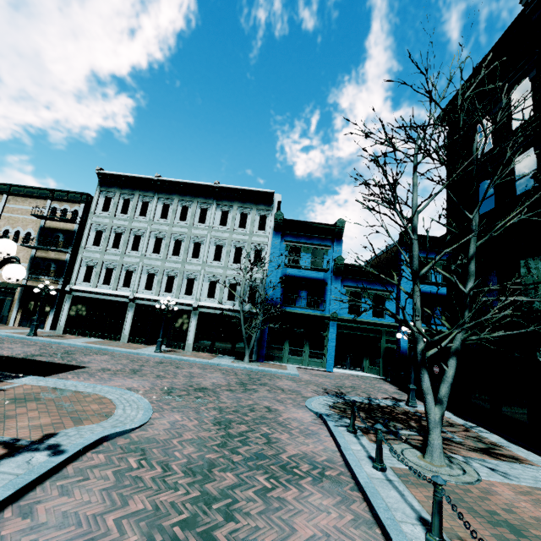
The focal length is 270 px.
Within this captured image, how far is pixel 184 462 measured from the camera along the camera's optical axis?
5316mm

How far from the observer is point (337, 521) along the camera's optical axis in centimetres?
420

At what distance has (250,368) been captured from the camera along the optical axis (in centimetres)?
1647

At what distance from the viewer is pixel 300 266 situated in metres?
20.2

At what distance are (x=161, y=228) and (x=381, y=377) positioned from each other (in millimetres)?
20491

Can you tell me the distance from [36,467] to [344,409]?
30.4 ft

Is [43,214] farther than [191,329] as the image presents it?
Yes

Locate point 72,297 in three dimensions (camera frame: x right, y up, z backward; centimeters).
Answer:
(-1549, -208, -2114)

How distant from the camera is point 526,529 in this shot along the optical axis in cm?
444

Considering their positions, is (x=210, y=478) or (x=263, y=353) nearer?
(x=210, y=478)

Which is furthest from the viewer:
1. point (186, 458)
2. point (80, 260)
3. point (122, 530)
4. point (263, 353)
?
point (80, 260)

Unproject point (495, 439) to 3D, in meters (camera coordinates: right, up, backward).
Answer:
(7.35, -5.50, -8.83)

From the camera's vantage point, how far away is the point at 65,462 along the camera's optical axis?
15.4 feet

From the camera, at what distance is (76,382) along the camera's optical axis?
360 inches

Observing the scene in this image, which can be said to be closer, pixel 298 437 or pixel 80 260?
pixel 298 437

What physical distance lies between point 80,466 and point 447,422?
38.1ft

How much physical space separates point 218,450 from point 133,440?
6.16 feet

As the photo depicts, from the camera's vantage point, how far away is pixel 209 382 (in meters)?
12.1

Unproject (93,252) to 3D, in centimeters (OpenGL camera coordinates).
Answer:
(-1430, 147, -2184)

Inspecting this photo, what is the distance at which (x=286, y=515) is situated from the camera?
421 centimetres

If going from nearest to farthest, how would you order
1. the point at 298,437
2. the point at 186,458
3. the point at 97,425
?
the point at 186,458
the point at 97,425
the point at 298,437

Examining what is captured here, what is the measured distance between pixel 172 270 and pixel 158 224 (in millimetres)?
4176

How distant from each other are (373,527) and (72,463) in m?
5.18
